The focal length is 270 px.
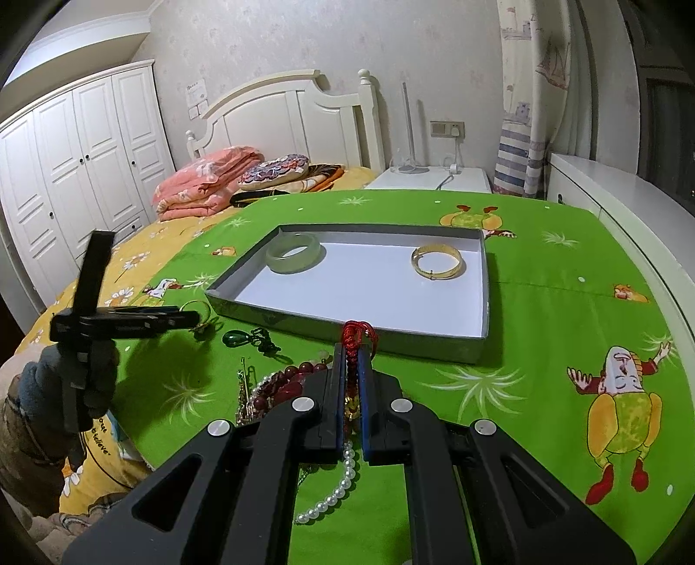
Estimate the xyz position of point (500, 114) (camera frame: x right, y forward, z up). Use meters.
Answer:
(0.729, 0.941, 0.837)

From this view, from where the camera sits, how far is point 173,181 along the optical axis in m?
1.318

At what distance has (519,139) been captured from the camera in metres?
0.740

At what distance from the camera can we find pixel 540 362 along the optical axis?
173mm

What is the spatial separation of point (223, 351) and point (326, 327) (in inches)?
4.62

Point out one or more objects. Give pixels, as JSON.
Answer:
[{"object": "red cord", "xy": [356, 337]}, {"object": "gold bangle", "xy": [438, 261]}, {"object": "jade bangle", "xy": [295, 258]}]

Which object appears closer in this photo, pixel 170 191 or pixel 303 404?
pixel 303 404

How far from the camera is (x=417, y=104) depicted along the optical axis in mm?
1083

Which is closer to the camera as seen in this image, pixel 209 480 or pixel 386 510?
pixel 209 480

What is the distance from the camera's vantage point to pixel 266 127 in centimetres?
141.0

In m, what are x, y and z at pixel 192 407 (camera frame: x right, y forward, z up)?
(-0.142, 0.195, -0.109)

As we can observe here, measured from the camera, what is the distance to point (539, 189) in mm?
685

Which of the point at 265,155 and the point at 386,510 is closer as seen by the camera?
the point at 386,510

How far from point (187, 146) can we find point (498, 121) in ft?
7.376

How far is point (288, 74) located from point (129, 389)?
1.591m

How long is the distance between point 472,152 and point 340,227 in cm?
116.0

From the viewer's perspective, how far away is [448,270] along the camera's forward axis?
0.928ft

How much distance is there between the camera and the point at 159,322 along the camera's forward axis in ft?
0.655
